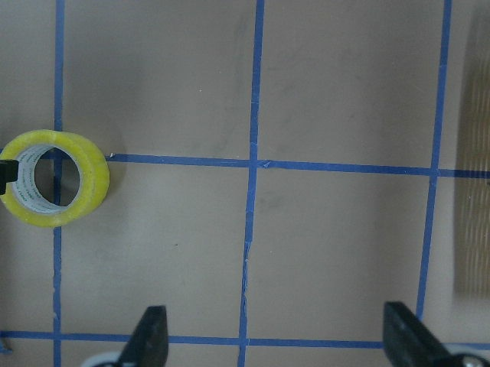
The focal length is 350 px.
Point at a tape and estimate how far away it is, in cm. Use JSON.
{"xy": [23, 199], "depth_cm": 40.8}
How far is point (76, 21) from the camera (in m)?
0.430
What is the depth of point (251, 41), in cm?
43.8
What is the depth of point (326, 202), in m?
0.462
